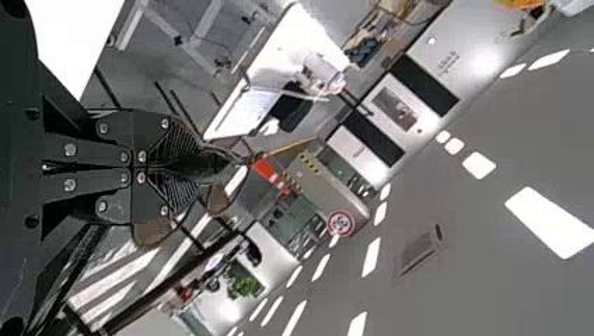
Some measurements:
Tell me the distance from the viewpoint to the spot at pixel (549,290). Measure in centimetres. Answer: Around 196.9 cm
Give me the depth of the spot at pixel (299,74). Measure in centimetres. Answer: Around 144.6 cm
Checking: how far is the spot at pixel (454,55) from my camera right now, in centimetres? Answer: Around 752.2 cm
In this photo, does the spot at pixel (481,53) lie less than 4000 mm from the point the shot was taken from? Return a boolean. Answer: False
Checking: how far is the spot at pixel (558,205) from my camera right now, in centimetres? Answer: Around 250.4 cm
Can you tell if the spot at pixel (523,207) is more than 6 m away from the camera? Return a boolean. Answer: False
